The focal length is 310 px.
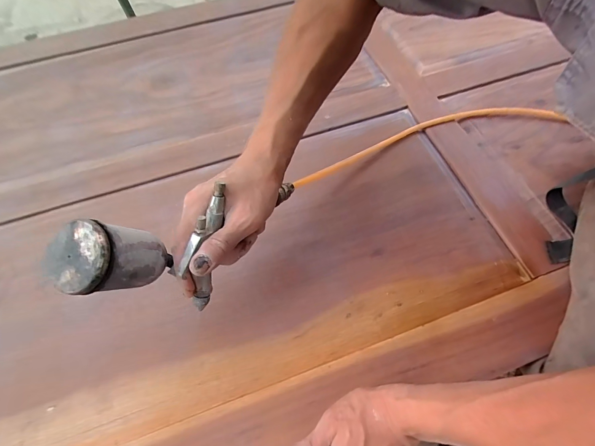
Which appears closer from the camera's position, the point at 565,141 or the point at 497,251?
the point at 497,251

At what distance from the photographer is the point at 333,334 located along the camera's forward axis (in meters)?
0.366

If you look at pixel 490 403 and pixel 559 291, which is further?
pixel 559 291

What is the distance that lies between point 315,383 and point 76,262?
0.263m

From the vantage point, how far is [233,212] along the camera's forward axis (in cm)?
27.8

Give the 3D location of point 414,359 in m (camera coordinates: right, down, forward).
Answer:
(0.136, 0.158, 0.347)

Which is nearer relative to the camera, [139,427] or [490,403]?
[490,403]

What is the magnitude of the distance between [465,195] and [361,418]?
33.6 cm

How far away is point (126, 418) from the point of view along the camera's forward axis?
1.118ft

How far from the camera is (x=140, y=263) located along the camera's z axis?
25.9 centimetres

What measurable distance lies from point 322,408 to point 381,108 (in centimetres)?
47.9

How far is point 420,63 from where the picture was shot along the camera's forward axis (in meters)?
0.592

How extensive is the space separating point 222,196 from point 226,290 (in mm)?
171

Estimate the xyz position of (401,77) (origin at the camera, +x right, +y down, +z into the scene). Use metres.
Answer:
(0.200, -0.277, 0.578)

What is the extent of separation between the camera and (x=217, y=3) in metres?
0.805

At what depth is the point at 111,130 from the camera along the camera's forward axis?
582 mm

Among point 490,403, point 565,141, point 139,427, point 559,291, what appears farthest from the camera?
point 565,141

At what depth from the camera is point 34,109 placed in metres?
0.629

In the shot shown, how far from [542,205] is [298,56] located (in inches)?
15.92

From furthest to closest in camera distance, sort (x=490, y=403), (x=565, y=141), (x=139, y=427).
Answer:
(x=565, y=141)
(x=139, y=427)
(x=490, y=403)

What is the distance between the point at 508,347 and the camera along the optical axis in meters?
0.348

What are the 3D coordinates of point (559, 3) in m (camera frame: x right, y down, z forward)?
(0.183, -0.153, 0.208)

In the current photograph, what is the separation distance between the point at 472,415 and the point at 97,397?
383 millimetres
